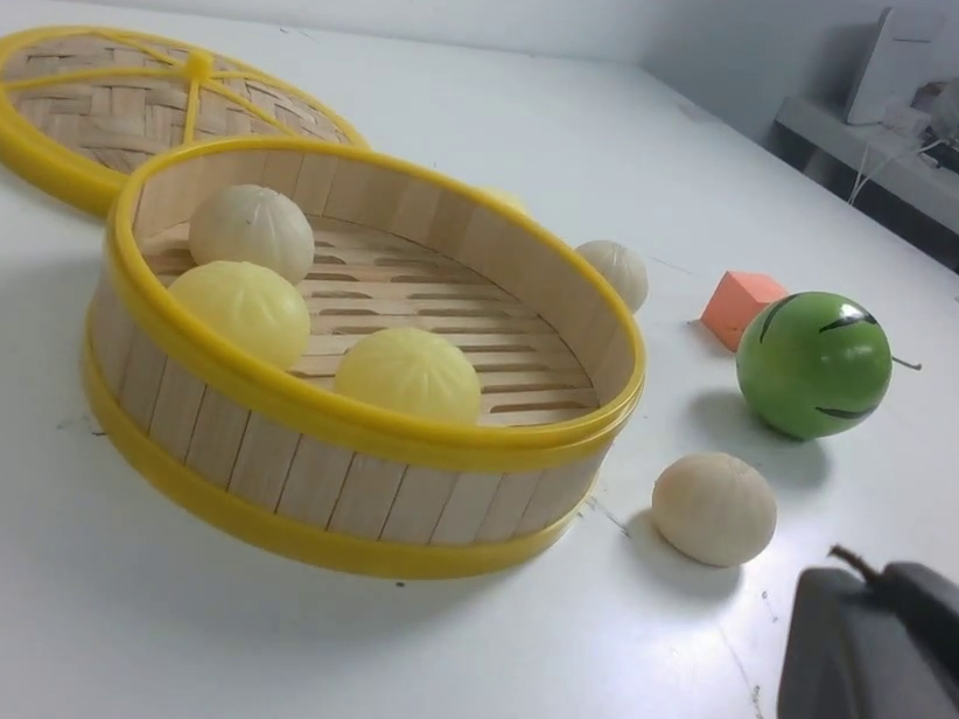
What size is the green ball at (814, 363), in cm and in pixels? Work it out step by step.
Actual span ~ 7.5 cm
Edges: (739, 387), (888, 341)
Apparent span = sqrt((888 - 739)**2 + (387 - 341)**2) = 156 px
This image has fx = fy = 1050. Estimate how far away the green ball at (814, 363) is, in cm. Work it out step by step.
Depth = focal length * actual span / apparent span = 1050 * 7.5 / 156 = 50.5 cm
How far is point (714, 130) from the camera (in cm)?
102.5
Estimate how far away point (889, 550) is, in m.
0.504
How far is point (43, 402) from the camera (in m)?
0.382
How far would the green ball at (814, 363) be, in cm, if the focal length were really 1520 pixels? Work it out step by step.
Depth = focal length * actual span / apparent span = 1520 * 7.5 / 156 = 73.1 cm
